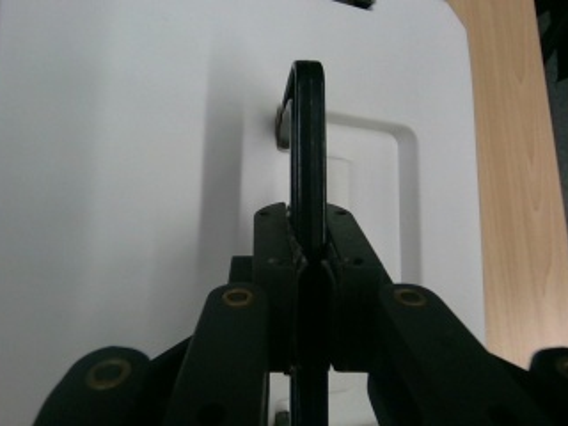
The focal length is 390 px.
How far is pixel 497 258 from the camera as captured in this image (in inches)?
14.64

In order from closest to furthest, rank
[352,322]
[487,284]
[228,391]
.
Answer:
[228,391]
[352,322]
[487,284]

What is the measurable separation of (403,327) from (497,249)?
36.0 centimetres

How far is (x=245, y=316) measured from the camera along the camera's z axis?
0.221ft

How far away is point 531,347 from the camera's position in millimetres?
367

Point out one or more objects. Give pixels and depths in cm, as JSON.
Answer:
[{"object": "black carrying handle", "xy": [306, 134], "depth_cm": 9.2}]

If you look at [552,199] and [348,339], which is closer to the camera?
[348,339]

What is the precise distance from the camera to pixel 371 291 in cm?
8.0

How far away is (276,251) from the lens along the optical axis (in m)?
0.087

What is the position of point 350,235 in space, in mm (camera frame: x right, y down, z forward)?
(16, 5, 95)

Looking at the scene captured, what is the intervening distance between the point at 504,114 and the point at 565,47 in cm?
112.6

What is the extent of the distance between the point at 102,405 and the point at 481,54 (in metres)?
0.477

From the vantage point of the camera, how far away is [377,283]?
0.080 metres

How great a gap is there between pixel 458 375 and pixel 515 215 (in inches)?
15.54

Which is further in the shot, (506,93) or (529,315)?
(506,93)

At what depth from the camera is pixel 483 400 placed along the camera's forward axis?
50 mm

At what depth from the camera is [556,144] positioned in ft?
4.746

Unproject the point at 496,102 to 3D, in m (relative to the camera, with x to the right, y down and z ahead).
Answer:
(0.222, -0.116, 0.412)
